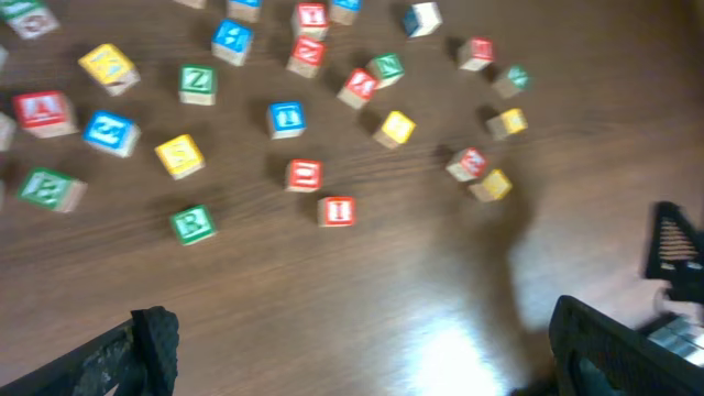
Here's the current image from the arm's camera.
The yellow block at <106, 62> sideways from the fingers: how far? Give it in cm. 23.2 left
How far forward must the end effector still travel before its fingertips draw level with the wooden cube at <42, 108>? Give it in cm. 24.4
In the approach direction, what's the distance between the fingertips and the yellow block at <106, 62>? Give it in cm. 28.4
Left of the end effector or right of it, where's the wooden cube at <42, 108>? left
